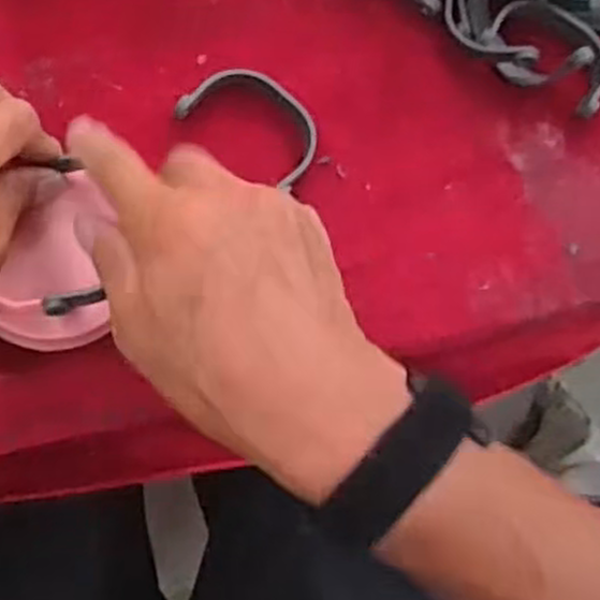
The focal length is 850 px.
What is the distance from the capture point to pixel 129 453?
468mm

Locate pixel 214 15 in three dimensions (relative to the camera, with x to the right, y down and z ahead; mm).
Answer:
(-48, -162, 470)

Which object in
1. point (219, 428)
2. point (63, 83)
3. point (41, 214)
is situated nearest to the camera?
point (219, 428)

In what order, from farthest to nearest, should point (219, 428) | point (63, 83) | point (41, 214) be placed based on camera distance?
point (63, 83)
point (41, 214)
point (219, 428)

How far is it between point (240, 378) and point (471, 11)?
0.290 meters

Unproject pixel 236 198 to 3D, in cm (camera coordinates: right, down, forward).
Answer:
(-2.5, -4.0, 33.1)

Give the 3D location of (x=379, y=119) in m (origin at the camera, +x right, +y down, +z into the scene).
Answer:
(0.044, -0.101, 0.483)

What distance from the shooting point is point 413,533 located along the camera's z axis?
1.037ft

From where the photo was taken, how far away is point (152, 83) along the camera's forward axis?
0.450 metres

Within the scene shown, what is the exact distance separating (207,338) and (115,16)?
0.232 metres

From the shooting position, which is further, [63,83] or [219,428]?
[63,83]

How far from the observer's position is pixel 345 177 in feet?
1.536

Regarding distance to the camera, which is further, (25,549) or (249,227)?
(25,549)

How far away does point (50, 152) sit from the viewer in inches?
14.61

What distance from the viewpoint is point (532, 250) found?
1.585 ft

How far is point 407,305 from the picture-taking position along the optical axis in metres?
0.459

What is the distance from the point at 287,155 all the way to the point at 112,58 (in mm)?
110

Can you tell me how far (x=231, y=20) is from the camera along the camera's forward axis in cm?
47.2

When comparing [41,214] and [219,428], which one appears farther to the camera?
[41,214]

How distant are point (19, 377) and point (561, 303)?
0.280 metres

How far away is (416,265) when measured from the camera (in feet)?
1.532

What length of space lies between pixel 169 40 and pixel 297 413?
0.246 m

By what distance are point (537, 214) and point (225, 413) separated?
0.250 m
